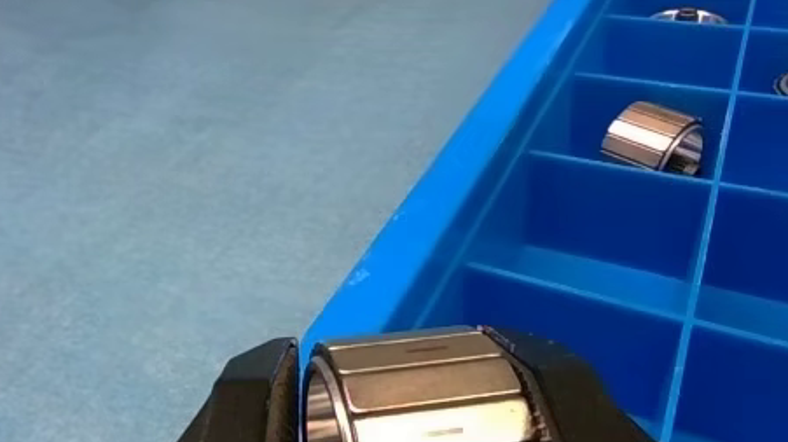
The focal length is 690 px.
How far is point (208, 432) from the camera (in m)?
0.074
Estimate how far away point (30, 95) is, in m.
0.375
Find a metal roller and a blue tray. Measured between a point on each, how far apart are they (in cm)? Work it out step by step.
Metal roller: at (650, 137), depth ≈ 20.6 cm
Blue tray: at (732, 297), depth ≈ 19.0 cm
Offset across the image ≈ 5.0 cm
Depth offset = 20.6 − 19.0 = 1.6 cm
Total distance = √(offset across the image² + depth offset²) = √(5.0² + 1.6²) = 5.2 cm
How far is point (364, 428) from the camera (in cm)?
7.5
